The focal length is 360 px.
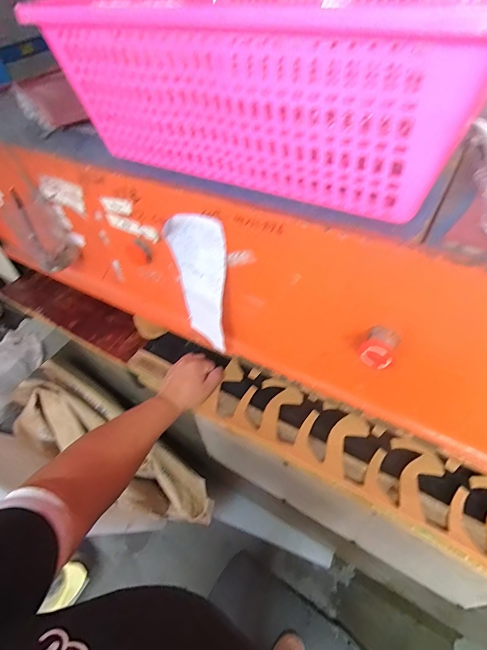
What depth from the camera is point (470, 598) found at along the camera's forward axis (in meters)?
0.76

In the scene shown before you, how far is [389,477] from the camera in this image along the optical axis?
474mm

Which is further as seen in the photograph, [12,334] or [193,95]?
[12,334]

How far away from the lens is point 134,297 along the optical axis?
66.7 cm

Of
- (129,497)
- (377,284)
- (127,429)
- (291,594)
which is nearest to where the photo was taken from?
(377,284)

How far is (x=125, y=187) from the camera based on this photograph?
1.533 ft

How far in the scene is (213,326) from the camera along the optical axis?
517 mm

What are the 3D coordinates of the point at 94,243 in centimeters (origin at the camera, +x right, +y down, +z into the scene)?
(-25.4, -13.8, 61.3)

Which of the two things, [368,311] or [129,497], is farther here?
[129,497]

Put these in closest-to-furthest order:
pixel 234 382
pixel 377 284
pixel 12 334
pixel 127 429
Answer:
1. pixel 377 284
2. pixel 127 429
3. pixel 234 382
4. pixel 12 334

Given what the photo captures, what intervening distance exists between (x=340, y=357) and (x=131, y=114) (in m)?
0.39

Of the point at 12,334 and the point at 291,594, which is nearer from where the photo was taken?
the point at 12,334

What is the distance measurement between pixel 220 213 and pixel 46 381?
956 mm

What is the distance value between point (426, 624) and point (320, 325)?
3.991ft

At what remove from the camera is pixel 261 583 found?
1.20 m

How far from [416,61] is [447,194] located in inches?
7.44

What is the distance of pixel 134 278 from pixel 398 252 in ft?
1.43

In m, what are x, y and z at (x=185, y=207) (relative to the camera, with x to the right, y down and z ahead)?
(-0.070, -0.140, 0.430)

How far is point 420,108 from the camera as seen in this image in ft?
0.85

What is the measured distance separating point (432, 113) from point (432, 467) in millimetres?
420

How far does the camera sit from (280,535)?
4.107 feet

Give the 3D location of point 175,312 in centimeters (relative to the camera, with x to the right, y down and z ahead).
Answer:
(-11.3, -2.1, 60.3)

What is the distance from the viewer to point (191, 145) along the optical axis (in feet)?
1.36
